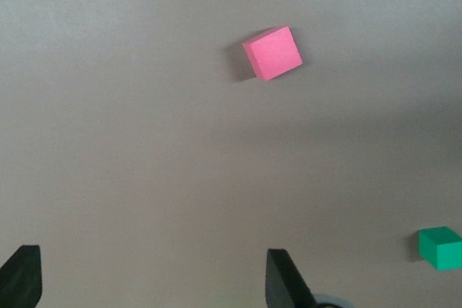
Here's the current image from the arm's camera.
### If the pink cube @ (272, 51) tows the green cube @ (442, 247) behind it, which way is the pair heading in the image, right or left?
left

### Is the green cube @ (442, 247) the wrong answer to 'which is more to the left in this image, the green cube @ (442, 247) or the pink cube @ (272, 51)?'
yes

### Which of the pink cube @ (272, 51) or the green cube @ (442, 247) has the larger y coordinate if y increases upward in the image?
the pink cube

